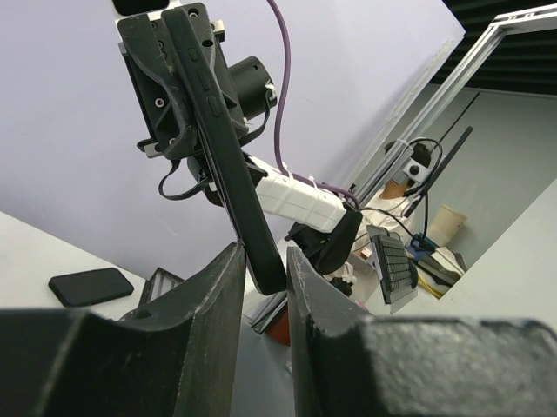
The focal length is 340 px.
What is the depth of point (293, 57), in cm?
75.6
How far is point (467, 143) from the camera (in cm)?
330.3
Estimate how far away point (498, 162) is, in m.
2.90
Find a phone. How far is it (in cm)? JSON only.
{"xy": [99, 286], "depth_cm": 64.9}
